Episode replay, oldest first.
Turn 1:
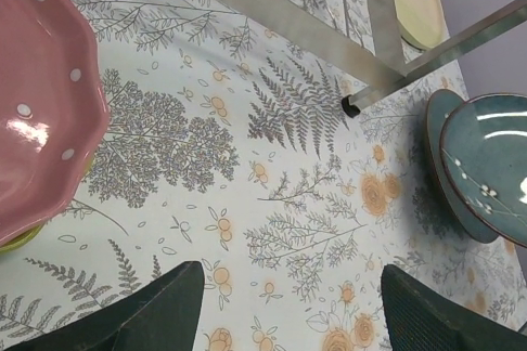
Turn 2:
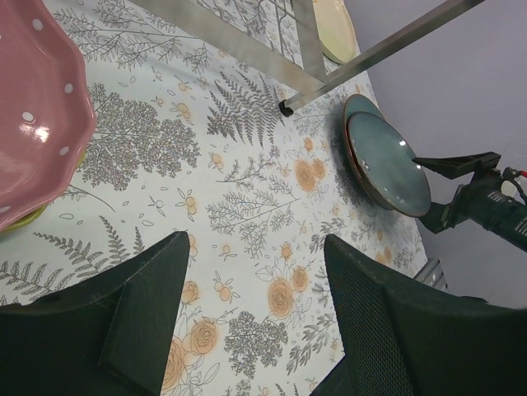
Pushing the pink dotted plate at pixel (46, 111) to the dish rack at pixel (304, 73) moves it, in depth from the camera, farther
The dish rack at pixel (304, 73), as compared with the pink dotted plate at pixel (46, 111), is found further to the right in the image.
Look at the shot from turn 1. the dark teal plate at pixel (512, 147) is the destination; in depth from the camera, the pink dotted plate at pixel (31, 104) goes farther
